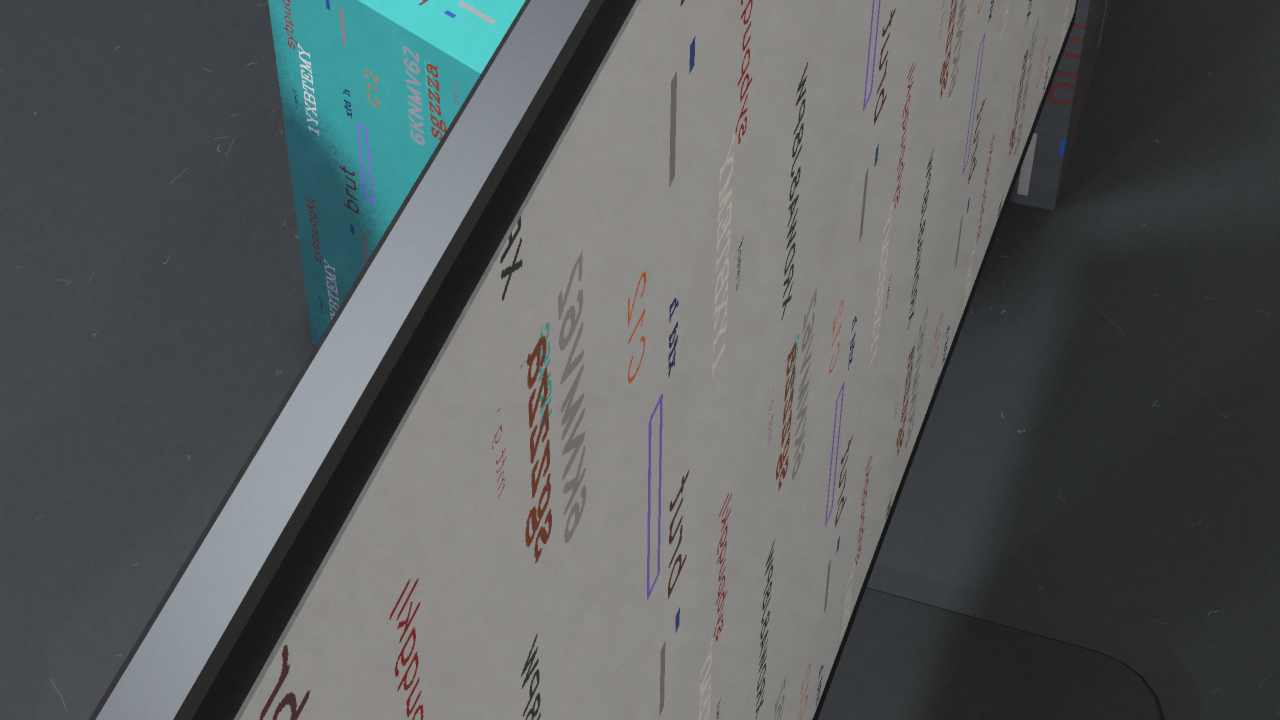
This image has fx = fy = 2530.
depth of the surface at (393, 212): 75.7 centimeters
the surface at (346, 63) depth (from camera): 72.7 centimeters
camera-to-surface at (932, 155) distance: 55.0 centimeters
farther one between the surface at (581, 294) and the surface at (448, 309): The surface at (581, 294)
